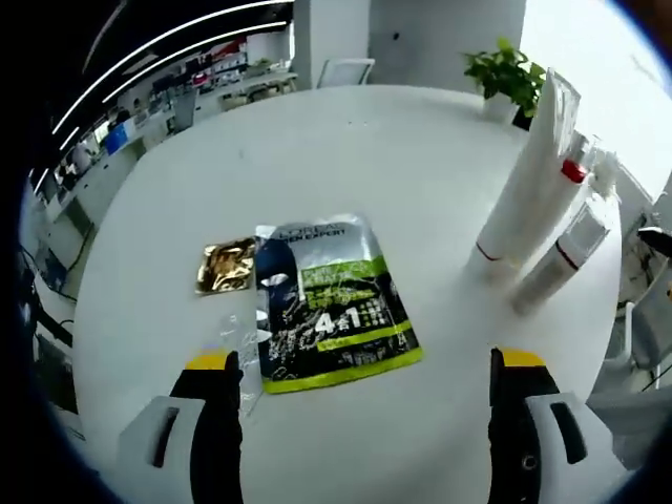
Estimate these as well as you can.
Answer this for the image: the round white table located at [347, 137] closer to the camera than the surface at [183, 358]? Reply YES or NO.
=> NO.
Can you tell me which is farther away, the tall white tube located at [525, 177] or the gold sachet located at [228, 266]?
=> The gold sachet.
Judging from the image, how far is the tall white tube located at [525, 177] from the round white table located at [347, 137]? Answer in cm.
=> About 34.5 cm.
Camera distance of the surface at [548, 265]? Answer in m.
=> About 0.119 m.
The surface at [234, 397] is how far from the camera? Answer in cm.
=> About 7.0 cm.
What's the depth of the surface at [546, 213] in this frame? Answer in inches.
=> About 5.1 in.
